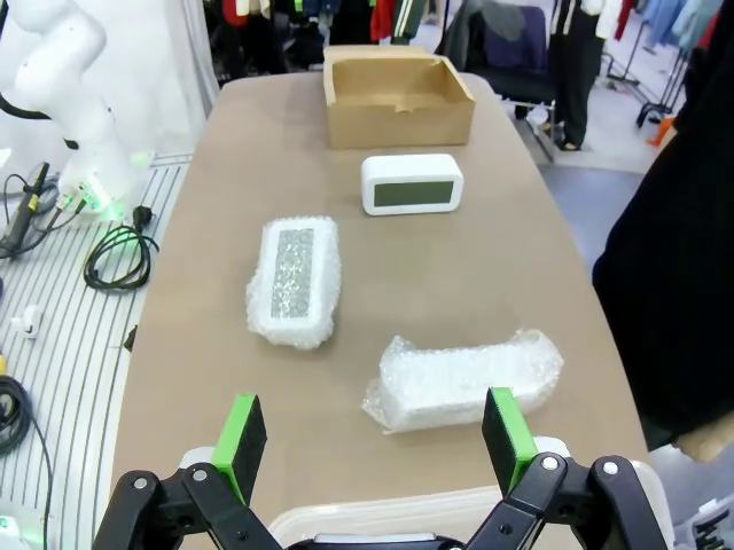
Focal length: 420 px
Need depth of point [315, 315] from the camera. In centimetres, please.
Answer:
42.0 cm
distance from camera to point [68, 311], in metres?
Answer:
0.634 m
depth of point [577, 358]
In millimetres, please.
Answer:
451 mm
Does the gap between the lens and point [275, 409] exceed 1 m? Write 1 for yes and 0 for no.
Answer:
0
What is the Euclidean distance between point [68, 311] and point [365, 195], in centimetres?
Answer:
58.5 cm
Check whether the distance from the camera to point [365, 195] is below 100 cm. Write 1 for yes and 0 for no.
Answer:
1
